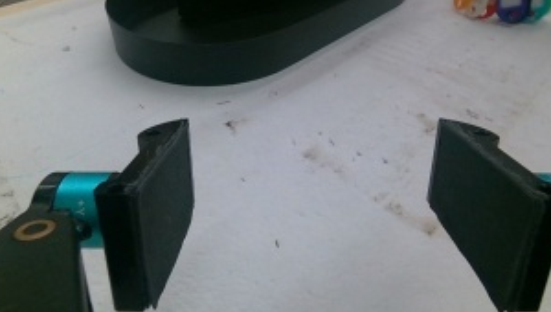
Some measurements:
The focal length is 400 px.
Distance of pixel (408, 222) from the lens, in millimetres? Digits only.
182
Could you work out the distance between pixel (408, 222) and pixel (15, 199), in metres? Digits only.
0.185
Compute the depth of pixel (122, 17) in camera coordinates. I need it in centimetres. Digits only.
30.8
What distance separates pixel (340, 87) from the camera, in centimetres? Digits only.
26.1
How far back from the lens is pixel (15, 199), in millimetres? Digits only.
190
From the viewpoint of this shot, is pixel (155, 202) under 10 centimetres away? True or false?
True
